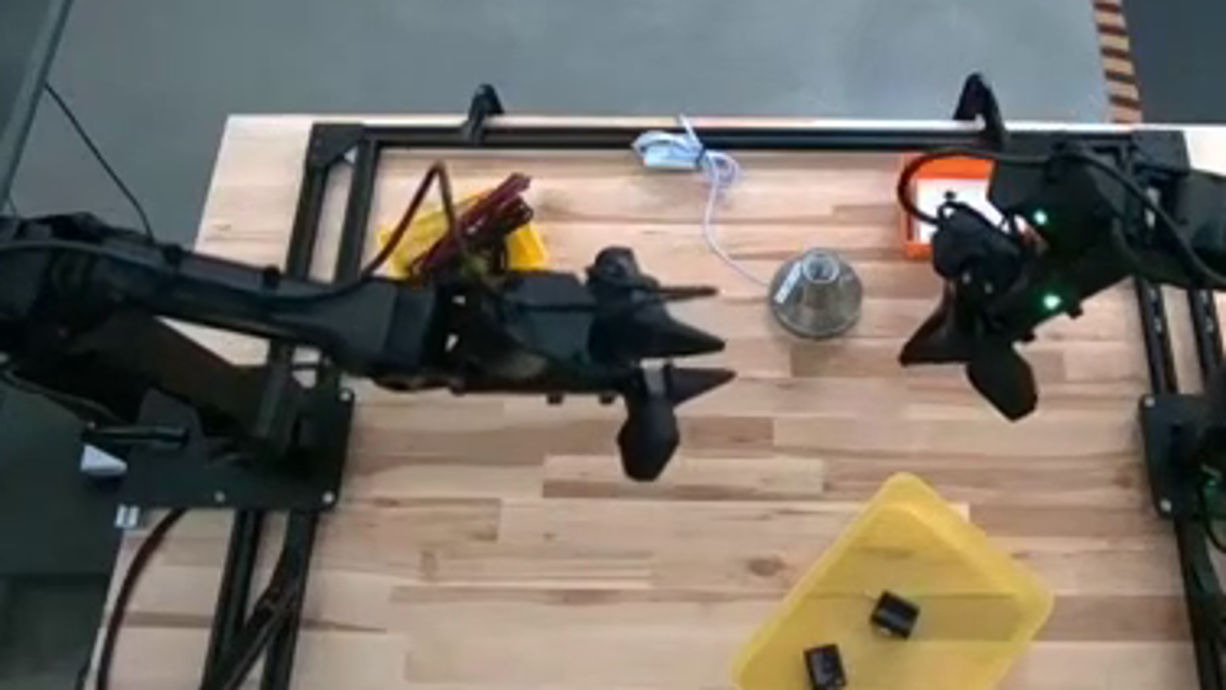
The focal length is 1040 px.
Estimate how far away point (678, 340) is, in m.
0.834
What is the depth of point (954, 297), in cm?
81.1
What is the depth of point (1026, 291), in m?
0.762
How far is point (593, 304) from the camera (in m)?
0.762
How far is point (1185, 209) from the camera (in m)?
0.691
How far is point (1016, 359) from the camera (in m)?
0.745
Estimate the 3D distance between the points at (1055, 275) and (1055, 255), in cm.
1.4
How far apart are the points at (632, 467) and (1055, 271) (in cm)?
33.8
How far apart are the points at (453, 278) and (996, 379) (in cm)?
38.6
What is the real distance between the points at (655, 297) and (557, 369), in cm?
8.8
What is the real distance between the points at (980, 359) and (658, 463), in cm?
24.2
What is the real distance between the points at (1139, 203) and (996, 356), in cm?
14.1
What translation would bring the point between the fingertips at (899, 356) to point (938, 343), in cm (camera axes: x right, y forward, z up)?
2.5, -3.1, 1.2
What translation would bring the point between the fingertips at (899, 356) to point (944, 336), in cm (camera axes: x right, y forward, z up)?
2.8, -4.5, 1.7
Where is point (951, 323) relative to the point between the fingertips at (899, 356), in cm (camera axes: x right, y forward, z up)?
2.8, -6.8, 2.8
